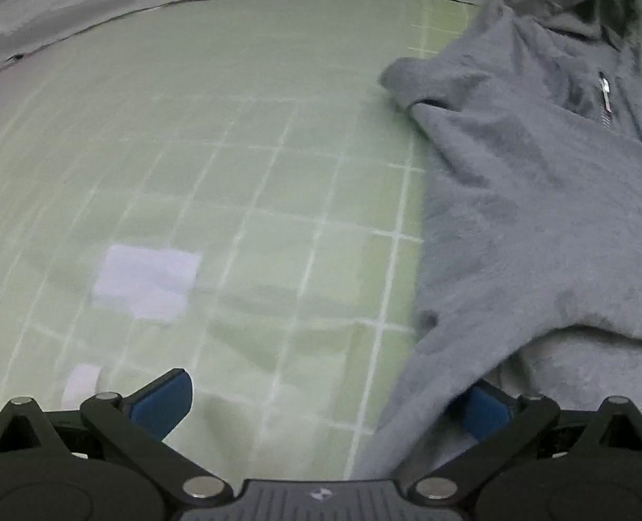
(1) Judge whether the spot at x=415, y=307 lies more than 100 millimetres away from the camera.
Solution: Yes
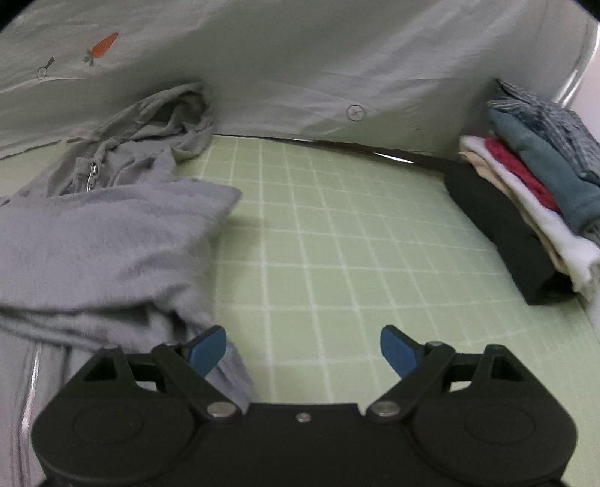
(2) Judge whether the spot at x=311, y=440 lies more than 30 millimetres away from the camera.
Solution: Yes
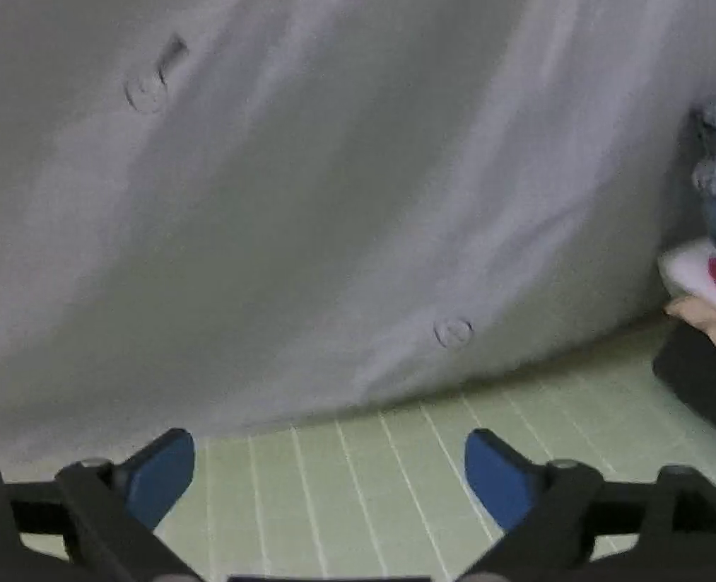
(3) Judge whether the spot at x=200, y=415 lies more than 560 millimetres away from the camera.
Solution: No
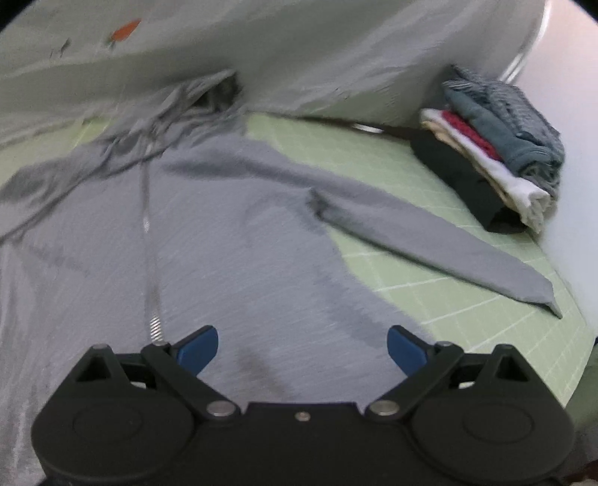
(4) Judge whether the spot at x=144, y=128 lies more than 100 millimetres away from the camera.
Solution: Yes
